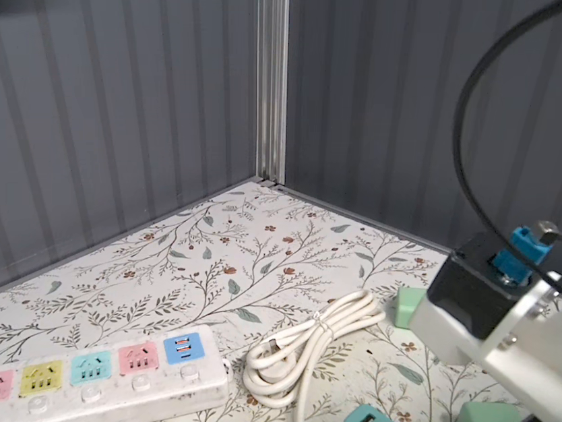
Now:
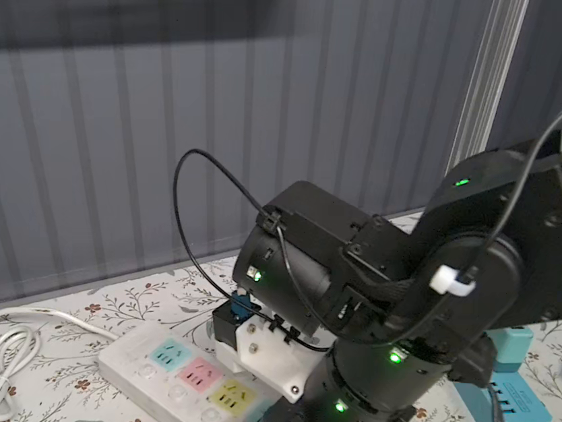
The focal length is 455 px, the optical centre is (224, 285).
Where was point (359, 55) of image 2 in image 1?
[132, 27]
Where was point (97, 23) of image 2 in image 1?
out of view
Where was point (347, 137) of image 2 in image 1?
[144, 120]
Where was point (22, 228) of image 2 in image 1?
out of view
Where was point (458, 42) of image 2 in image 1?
[235, 7]
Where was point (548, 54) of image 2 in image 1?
[318, 9]
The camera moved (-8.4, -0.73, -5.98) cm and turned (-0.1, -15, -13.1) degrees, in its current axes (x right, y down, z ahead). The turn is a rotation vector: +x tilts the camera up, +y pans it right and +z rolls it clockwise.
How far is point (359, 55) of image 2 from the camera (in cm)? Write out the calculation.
Match in image 1: (132, 27)
Lens distortion: small, but non-square pixels can throw off triangulation
Estimated depth ≈ 65.5 cm
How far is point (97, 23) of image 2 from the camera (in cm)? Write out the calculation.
Match in image 1: out of view, so can't triangulate
Estimated depth ≈ 50.8 cm
